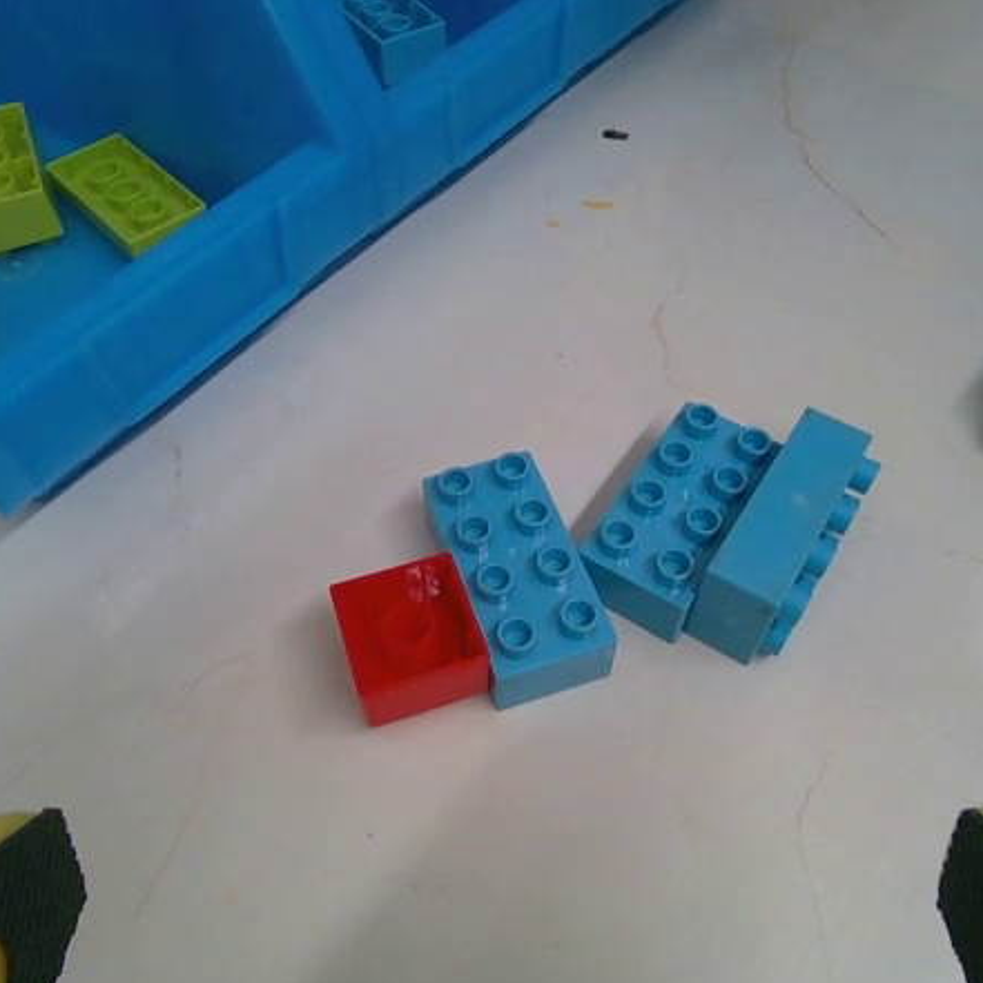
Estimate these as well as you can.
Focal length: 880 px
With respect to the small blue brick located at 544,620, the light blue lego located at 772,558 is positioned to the right in the frame.
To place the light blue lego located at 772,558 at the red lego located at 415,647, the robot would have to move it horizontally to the left in the image.
